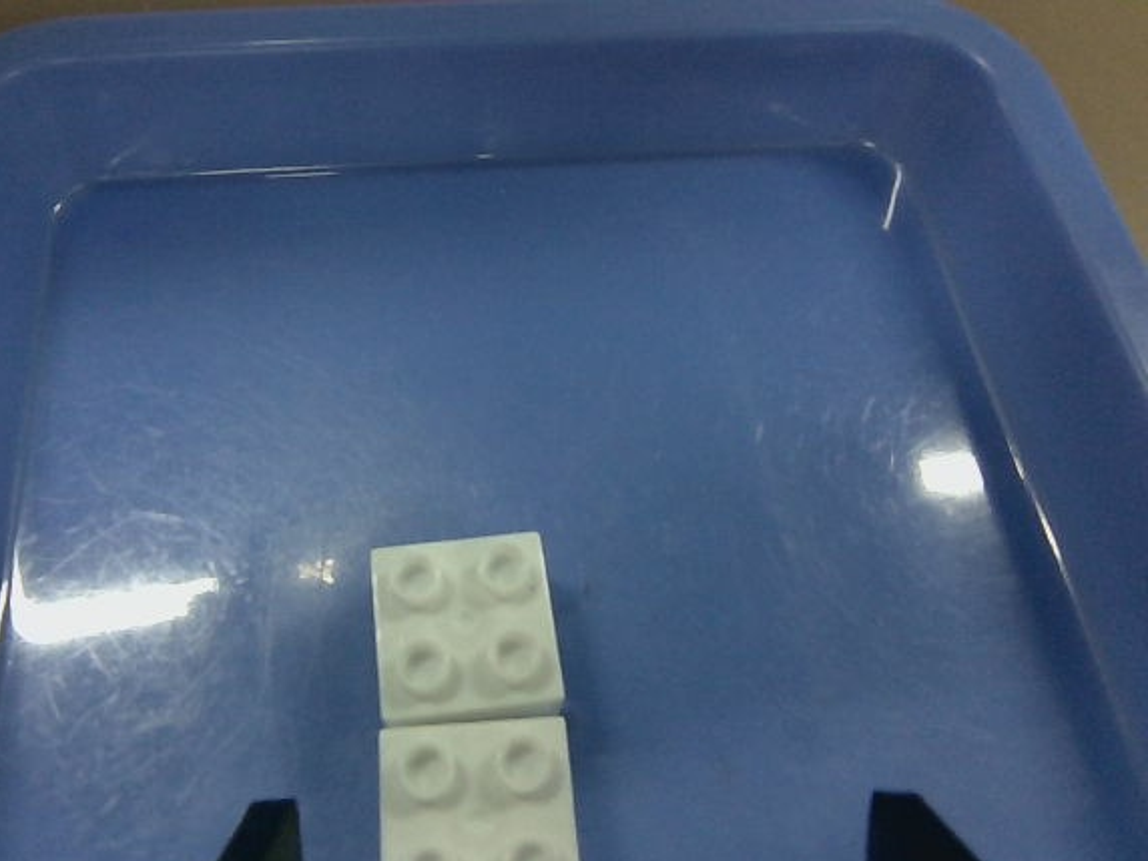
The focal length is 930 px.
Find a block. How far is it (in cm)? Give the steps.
Location: (476, 793)
Opposite edges: (379, 832), (573, 819)
Apparent size = √((573 - 379)² + (832 - 819)²) = 194 px
Real size ≈ 3.2 cm
Depth = focal length · real size / apparent size = 930 · 3.2 / 194 = 15.3 cm
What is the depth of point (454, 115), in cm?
23.4
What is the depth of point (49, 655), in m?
0.181
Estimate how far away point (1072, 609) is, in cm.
19.3
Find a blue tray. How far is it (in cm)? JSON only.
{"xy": [749, 300], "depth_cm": 22.6}
